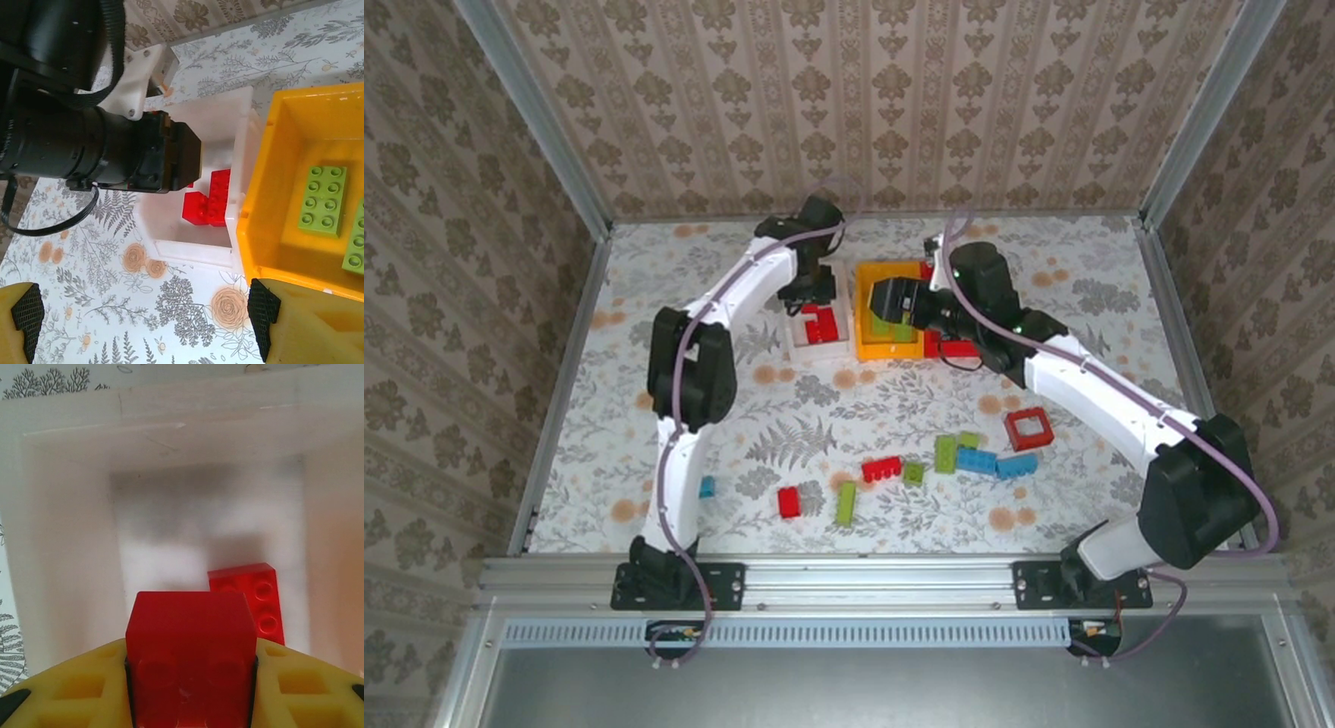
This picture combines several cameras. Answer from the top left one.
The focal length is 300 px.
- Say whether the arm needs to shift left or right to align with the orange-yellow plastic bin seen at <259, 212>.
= right
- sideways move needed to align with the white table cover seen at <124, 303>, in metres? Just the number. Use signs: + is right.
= -0.02
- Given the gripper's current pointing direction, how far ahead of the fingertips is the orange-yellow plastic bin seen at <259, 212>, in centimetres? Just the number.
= 15
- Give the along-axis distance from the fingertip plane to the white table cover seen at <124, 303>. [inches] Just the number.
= 8
